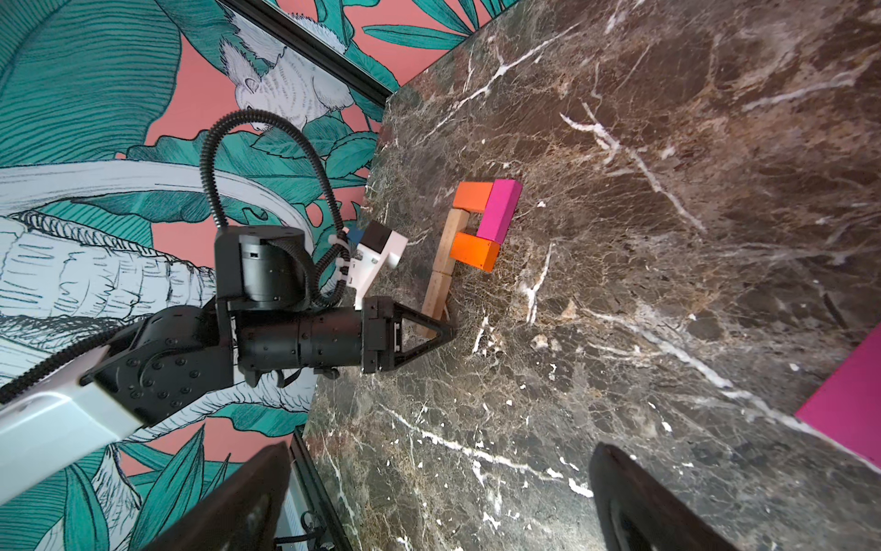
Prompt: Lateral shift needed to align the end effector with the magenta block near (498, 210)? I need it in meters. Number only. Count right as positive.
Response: +0.061

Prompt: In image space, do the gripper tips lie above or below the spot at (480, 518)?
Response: above

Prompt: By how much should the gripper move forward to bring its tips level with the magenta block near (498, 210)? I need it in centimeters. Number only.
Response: 25.5

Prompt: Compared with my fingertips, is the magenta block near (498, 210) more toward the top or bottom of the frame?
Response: top

